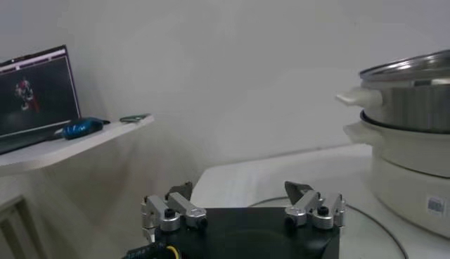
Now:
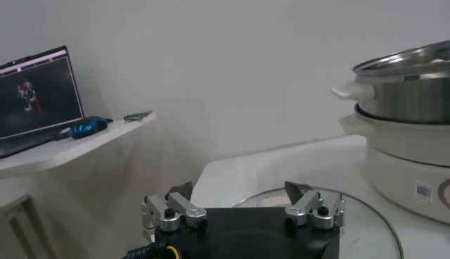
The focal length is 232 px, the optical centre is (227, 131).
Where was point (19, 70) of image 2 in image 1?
[17, 69]
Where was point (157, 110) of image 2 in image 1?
[155, 112]
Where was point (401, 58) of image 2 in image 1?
[410, 64]
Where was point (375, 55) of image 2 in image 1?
[382, 62]
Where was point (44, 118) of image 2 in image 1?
[41, 118]
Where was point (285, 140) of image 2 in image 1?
[287, 147]
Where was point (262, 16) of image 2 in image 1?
[266, 19]
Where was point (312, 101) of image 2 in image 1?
[315, 107]
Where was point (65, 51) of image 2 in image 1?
[65, 51]
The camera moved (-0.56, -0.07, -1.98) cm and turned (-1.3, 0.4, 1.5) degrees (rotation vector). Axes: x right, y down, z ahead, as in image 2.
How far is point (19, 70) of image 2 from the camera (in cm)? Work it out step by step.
Same point in image 1: (17, 69)
Lens distortion: small
With the camera's turn undone = (17, 69) rotated by (1.3, -0.4, -1.5) degrees = (11, 69)
Disparity in x = 11 − 19 = -8 px, too small to triangulate
Estimated depth ≈ 72.6 cm
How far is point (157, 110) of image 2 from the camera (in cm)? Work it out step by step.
Same point in image 1: (155, 112)
Lens distortion: small
With the camera's turn undone = (155, 112) rotated by (1.3, -0.4, -1.5) degrees = (153, 109)
Disparity in x = 153 − 157 = -4 px, too small to triangulate
Estimated depth ≈ 77.2 cm
